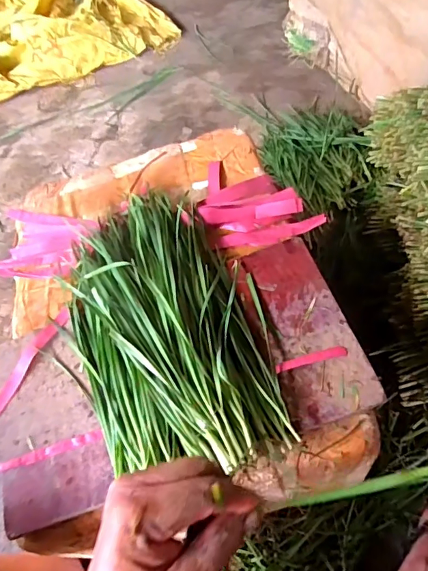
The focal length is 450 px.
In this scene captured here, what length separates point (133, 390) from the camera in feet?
1.709

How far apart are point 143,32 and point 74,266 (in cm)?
116.0

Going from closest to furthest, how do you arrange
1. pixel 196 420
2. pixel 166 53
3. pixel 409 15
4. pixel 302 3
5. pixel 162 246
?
pixel 196 420
pixel 162 246
pixel 409 15
pixel 302 3
pixel 166 53

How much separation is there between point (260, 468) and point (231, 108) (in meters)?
1.048

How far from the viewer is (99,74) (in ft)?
4.766

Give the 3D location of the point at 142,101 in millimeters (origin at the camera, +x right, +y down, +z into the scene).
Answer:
(-218, -560, 1370)

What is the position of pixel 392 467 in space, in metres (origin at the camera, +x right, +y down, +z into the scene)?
(0.297, 0.302, 0.745)

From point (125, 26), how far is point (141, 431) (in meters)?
1.469

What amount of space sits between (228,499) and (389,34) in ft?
3.034

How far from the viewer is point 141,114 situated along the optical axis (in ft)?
4.387

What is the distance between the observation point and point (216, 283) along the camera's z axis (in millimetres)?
595

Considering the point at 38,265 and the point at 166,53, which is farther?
the point at 166,53

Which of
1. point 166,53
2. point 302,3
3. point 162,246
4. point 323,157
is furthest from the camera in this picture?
point 166,53

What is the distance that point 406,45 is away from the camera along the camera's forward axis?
83.1 centimetres

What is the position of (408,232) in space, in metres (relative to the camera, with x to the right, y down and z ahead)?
(0.319, -0.087, 0.737)

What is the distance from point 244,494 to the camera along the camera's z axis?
24.8 cm

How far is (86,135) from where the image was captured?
1319mm

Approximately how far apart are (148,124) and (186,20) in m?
0.535

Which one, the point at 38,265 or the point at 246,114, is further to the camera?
the point at 246,114

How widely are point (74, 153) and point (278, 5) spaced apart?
0.841 metres

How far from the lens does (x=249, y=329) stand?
55.1 centimetres

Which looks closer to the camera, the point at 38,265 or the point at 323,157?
the point at 38,265

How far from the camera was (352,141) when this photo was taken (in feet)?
3.374
